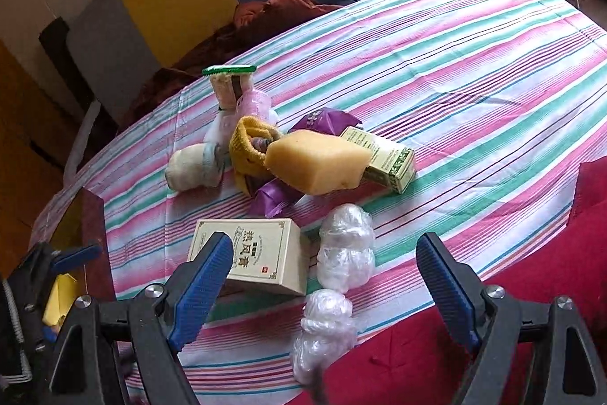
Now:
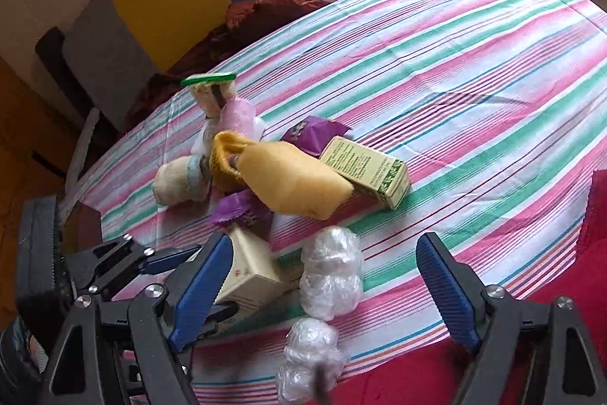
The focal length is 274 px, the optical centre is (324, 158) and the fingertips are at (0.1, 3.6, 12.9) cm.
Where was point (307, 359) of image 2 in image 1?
[325, 327]
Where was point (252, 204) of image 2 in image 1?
[274, 184]
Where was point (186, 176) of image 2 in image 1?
[201, 161]
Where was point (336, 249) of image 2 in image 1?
[352, 224]
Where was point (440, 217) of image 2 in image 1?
[443, 200]
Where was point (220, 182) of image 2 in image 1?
[240, 165]
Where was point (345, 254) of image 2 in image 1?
[360, 228]
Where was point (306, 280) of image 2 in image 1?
[324, 253]
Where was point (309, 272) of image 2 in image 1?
[327, 245]
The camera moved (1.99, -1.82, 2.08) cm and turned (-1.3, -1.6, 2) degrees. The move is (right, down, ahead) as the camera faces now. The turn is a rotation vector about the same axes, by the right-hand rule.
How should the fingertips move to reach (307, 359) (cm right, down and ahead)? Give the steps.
Match in image 1: (325, 327)
Lens distortion: too large to triangulate
Estimated depth ≈ 13.8 cm
Right of the camera ≈ -1.0 cm
Down from the camera ≈ 12.6 cm
From the fingertips = (right, down, depth) - fingertips = (-1.0, 12.6, 13.8) - (0.1, 3.6, 12.9) = (-1.1, 9.0, 0.9) cm
Would the fingertips close on that exact spot? no
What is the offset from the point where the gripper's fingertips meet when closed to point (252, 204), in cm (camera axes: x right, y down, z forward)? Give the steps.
Match in image 1: (274, 184)
Lens distortion: small
Corrected for the turn = (274, 184) rotated by (1.3, 1.6, -2) degrees = (283, 179)
Shift in x = 283 - 252 = 31 px
Pixels from centre = 283 - 324 = -41 px
Depth = (focal length × move right - pixels from centre × move ahead) / shift = (274 × 1.99 - (-41) × 2.08) / 31 = (545.26 - (-85.28)) / 31 = 630.54 / 31 = 20.3 cm
Right of the camera = (x - centre x) × depth / focal length = (252 - 324) × 20.3 / 274 = -5.3 cm
Down from the camera = (y - centre y) × depth / focal length = (204 - 158) × 20.3 / 274 = 3.4 cm
From the fingertips = (right, down, depth) - fingertips = (-5.3, 3.4, 20.3) - (0.1, 3.6, 12.9) = (-5.4, -0.2, 7.4) cm
Would the fingertips close on that exact spot? no
